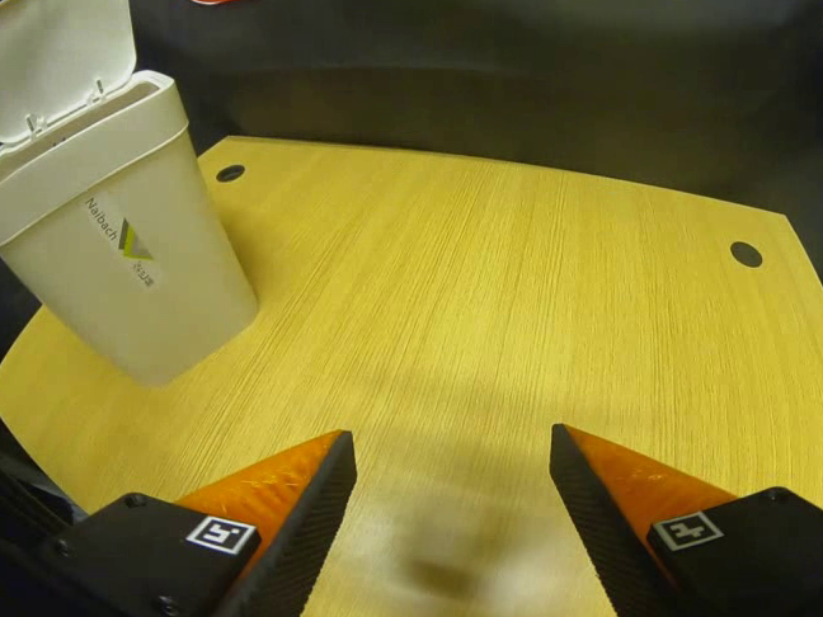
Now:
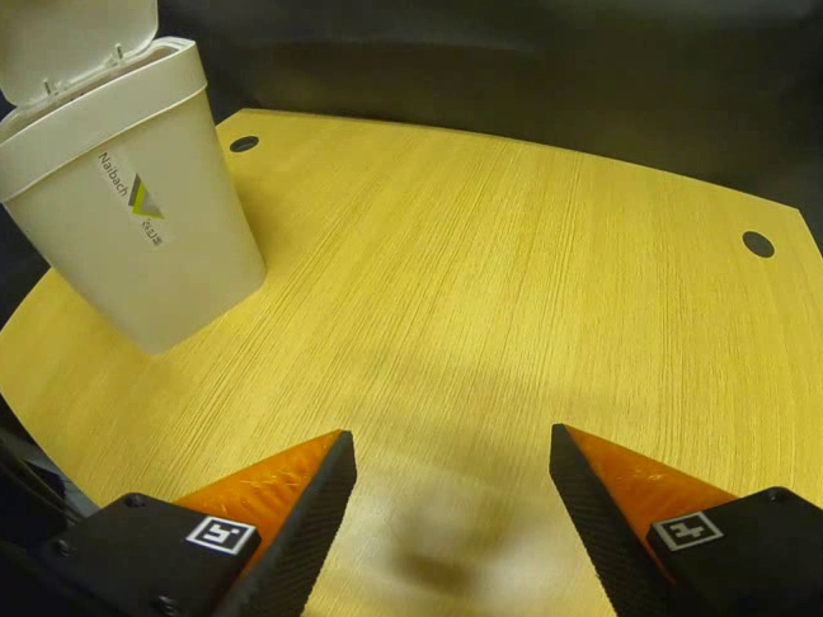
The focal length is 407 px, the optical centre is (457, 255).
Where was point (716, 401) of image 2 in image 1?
[710, 414]
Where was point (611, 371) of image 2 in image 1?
[604, 390]
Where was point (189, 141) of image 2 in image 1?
[174, 183]
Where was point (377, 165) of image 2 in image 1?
[364, 191]
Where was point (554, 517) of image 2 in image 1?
[556, 525]
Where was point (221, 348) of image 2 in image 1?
[220, 381]
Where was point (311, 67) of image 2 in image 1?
[294, 93]
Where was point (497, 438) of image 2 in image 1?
[496, 452]
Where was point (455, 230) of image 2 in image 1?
[443, 256]
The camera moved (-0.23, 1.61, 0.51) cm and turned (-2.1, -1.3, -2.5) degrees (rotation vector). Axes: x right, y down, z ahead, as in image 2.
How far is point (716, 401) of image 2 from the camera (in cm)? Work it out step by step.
Match in image 1: (710, 414)
Lens distortion: too large to triangulate
Depth ≈ 30.1 cm
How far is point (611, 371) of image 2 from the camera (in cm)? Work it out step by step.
Match in image 1: (604, 390)
Lens distortion: too large to triangulate
Depth ≈ 33.4 cm
